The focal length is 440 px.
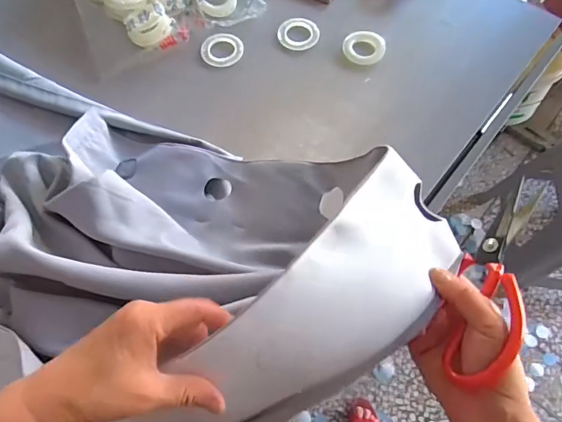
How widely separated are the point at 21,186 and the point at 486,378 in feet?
1.898

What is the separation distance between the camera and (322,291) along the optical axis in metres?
0.308

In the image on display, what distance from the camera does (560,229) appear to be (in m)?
1.106

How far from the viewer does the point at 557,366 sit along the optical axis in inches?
52.97

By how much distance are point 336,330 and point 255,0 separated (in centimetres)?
65.7

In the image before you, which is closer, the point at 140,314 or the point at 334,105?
the point at 140,314

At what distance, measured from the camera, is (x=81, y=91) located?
0.703 m

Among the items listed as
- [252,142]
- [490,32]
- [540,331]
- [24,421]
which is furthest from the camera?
[540,331]

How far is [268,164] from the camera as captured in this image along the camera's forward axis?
1.941ft

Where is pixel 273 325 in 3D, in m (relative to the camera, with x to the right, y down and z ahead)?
(-0.005, 0.080, 0.305)

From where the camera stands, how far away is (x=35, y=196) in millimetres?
566

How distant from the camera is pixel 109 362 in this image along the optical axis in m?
0.287

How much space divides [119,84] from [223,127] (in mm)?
186

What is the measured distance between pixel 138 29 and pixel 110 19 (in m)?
0.056

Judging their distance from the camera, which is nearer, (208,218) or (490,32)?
(208,218)

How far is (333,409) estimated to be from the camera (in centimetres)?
126.6

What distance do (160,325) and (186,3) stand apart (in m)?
0.606

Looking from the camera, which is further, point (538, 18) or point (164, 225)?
point (538, 18)

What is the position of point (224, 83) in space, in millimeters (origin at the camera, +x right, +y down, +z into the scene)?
(-94, -212, 730)

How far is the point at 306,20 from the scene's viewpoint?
76.9 centimetres

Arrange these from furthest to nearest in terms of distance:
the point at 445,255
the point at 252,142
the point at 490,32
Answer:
the point at 490,32, the point at 252,142, the point at 445,255

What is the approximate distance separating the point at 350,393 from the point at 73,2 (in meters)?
1.167

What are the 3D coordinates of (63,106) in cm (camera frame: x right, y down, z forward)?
(-33.5, -16.1, 67.8)
